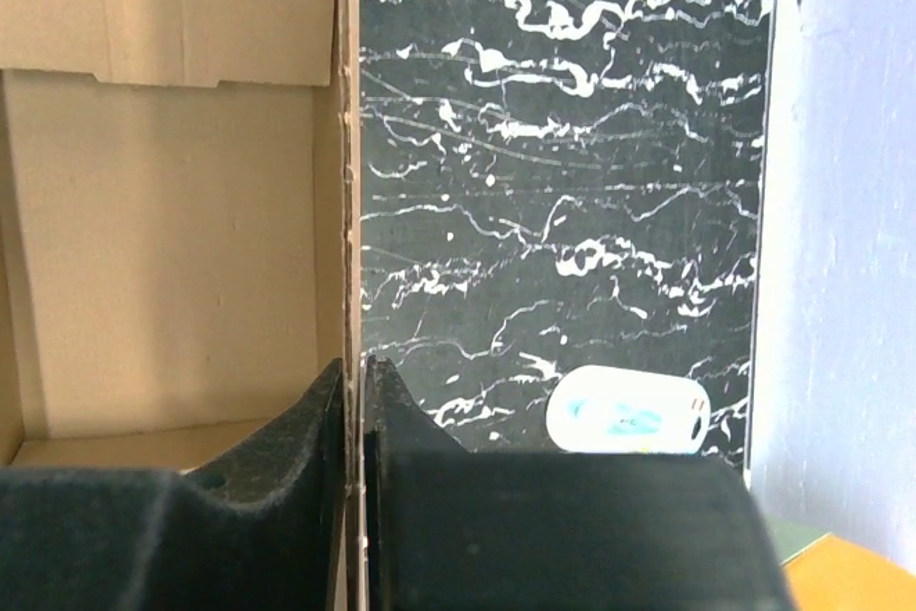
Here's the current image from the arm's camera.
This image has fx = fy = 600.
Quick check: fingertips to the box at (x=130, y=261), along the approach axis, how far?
15.7 cm
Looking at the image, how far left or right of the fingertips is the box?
13.8 cm to the left
